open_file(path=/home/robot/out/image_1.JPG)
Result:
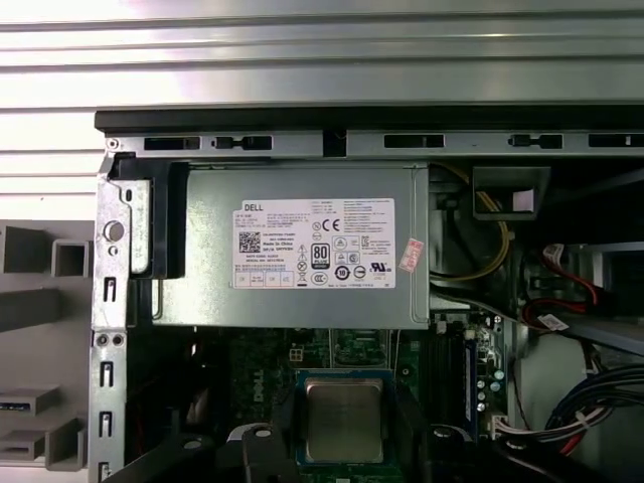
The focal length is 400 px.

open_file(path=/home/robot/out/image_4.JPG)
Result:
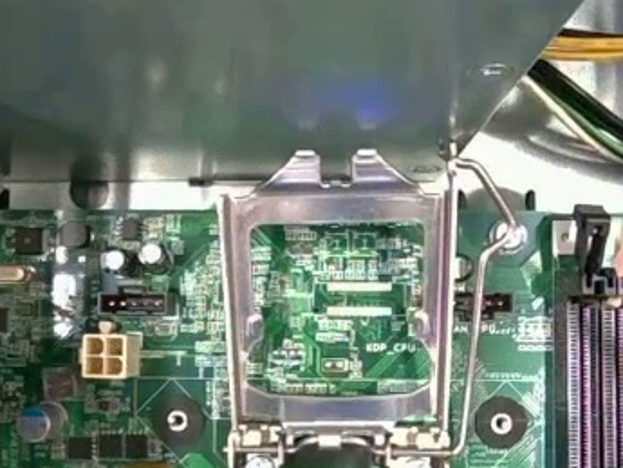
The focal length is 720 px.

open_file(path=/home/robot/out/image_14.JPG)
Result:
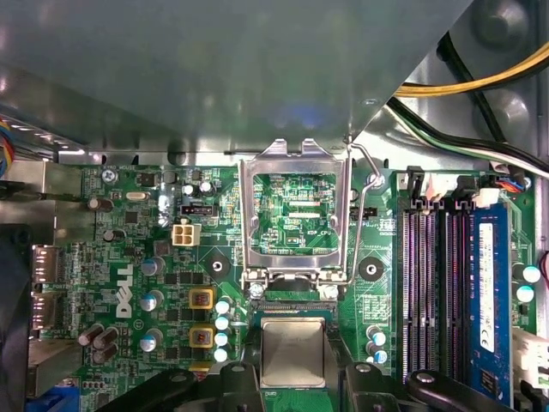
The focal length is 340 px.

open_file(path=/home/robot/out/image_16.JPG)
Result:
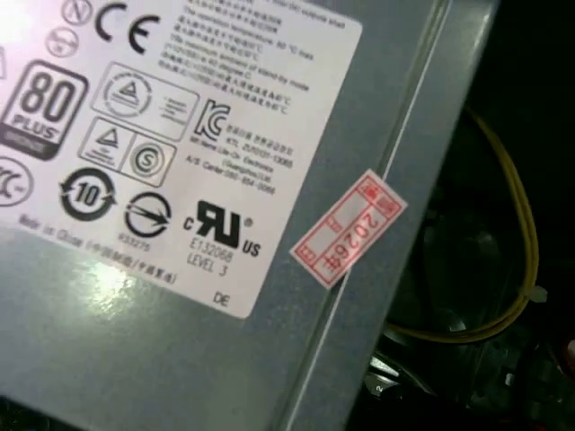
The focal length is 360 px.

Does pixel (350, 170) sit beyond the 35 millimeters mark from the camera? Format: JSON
{"result": true}
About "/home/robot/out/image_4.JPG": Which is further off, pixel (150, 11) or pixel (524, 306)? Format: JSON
{"result": "pixel (524, 306)"}
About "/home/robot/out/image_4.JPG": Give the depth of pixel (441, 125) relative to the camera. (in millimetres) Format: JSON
{"result_mm": 132}
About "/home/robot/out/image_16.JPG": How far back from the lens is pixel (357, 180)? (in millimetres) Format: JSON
{"result_mm": 46}
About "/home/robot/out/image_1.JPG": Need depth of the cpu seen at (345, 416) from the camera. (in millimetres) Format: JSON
{"result_mm": 150}
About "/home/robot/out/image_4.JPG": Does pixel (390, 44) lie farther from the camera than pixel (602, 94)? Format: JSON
{"result": false}
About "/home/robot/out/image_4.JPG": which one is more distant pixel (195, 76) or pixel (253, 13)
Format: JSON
{"result": "pixel (195, 76)"}
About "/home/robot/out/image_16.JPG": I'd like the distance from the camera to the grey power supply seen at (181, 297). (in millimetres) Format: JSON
{"result_mm": 44}
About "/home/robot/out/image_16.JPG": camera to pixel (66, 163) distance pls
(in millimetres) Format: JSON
{"result_mm": 46}
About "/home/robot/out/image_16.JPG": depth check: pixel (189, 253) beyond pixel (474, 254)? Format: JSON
{"result": false}
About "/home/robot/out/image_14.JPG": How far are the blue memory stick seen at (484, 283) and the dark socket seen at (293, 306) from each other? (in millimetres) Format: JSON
{"result_mm": 85}
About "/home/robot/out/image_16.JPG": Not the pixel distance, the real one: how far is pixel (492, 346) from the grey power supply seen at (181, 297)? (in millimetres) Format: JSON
{"result_mm": 199}
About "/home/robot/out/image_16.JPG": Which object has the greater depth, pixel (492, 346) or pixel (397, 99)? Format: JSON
{"result": "pixel (492, 346)"}
